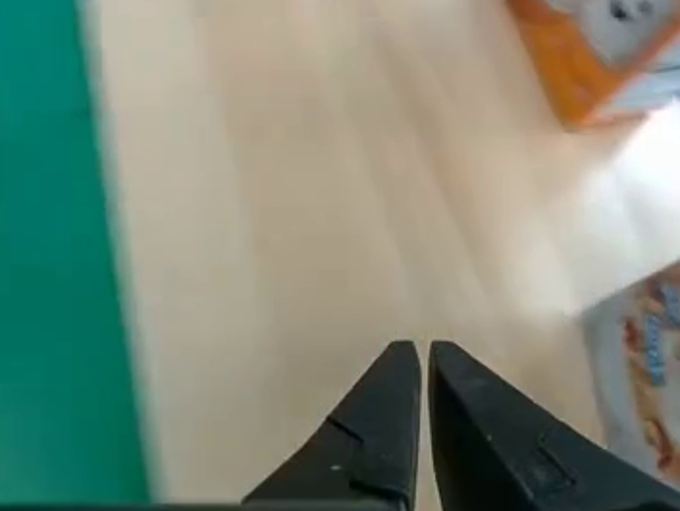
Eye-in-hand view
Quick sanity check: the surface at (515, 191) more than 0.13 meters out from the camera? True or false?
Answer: True.
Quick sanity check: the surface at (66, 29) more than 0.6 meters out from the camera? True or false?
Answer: False.
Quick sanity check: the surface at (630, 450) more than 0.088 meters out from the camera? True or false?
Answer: True.
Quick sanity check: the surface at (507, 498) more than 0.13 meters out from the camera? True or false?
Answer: False.
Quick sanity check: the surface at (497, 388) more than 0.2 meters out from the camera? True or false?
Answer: False.
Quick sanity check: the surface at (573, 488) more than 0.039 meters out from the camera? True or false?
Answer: True.
